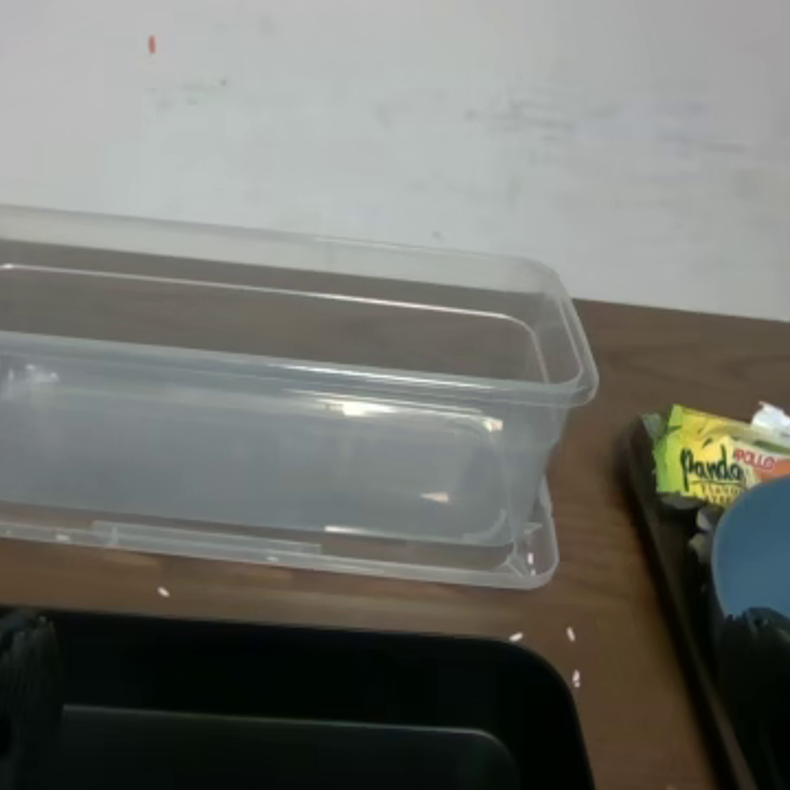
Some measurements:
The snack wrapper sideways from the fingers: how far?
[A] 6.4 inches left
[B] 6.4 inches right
[B]
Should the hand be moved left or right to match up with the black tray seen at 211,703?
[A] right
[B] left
[B]
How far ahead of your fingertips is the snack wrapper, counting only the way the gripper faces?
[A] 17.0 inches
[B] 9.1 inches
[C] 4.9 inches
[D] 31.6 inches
[B]
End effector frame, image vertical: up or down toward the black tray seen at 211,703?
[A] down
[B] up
[A]
